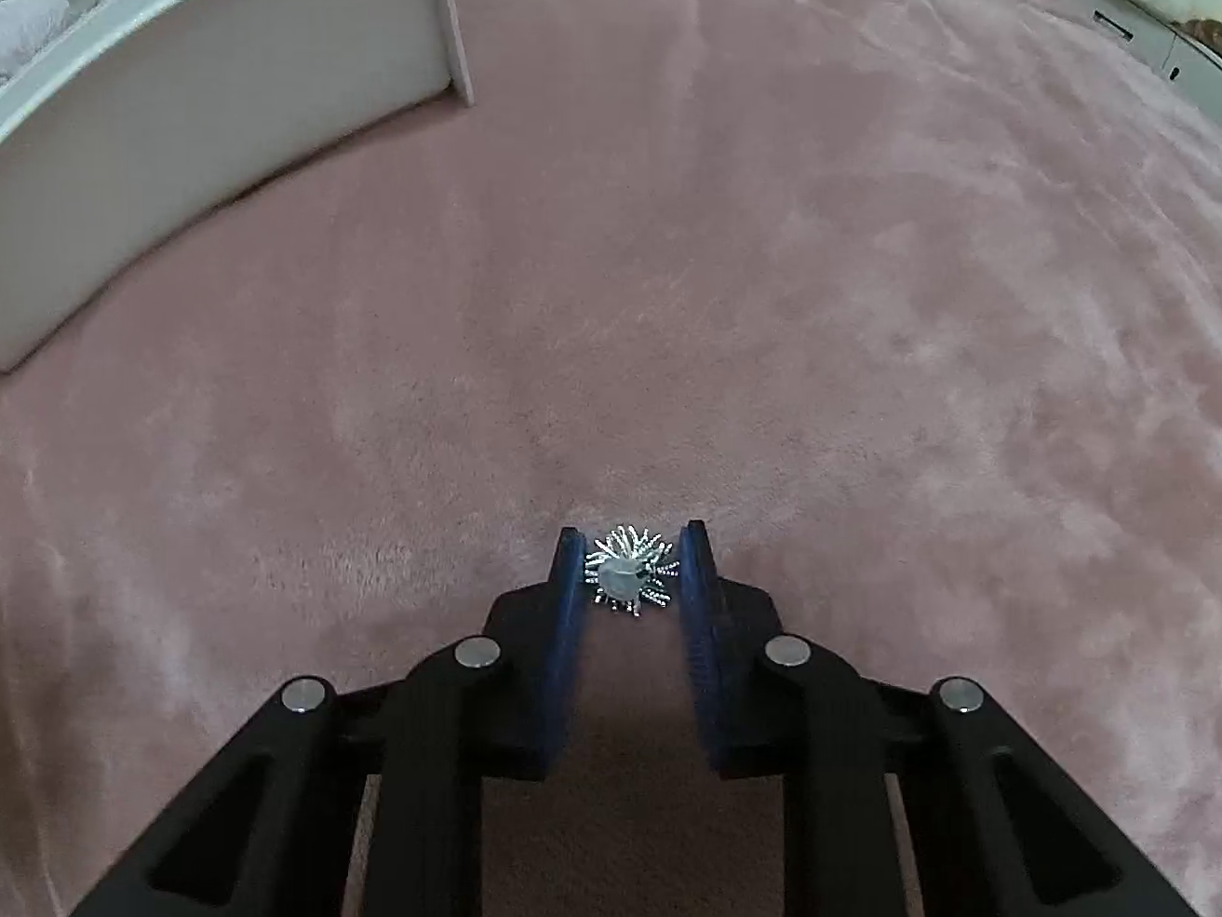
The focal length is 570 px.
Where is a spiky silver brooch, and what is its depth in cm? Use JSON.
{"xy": [632, 565], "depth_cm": 11.5}
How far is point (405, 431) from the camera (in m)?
0.132
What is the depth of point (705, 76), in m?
0.216
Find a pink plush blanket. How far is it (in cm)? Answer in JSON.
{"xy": [798, 237], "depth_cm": 16.3}
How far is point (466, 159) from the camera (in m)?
0.187
